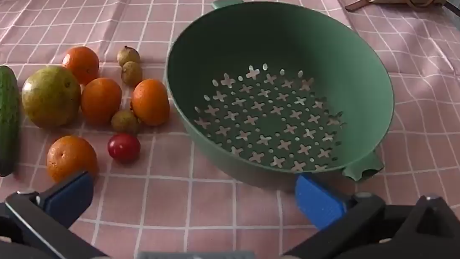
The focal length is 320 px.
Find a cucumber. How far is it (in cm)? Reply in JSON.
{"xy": [2, 126], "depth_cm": 27.5}
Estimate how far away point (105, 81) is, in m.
0.30
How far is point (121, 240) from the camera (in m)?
0.24
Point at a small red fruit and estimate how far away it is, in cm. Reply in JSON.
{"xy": [121, 146], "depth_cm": 27.3}
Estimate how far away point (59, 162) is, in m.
0.25
